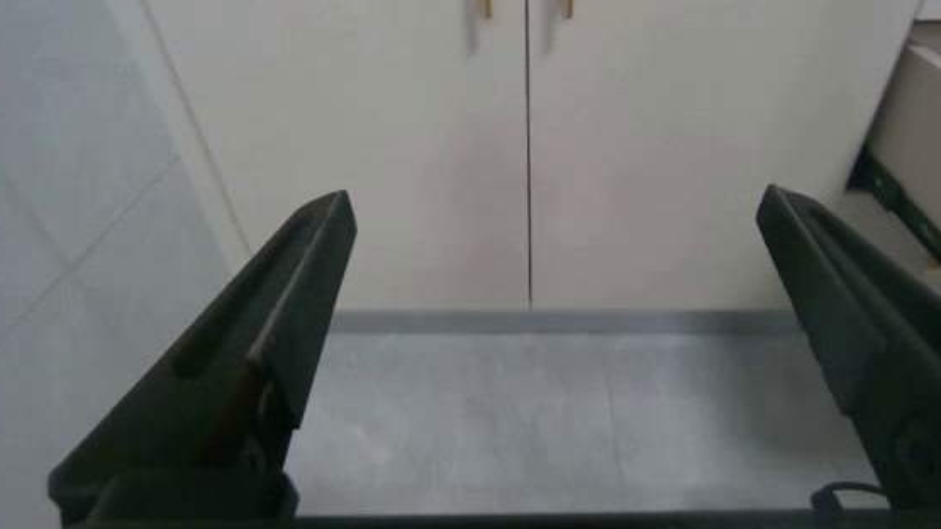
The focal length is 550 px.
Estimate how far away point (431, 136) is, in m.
0.67
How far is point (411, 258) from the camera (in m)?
0.80
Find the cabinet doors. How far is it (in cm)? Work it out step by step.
Pixel: (521, 89)
Edge pixels: (194, 114), (526, 114)
Apparent span = 526 − 194 = 332 px
Physical span ≈ 39.6 cm
Distance = focal length × physical span / apparent span = 550 × 39.6 / 332 = 65.6 cm
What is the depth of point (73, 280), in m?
0.53
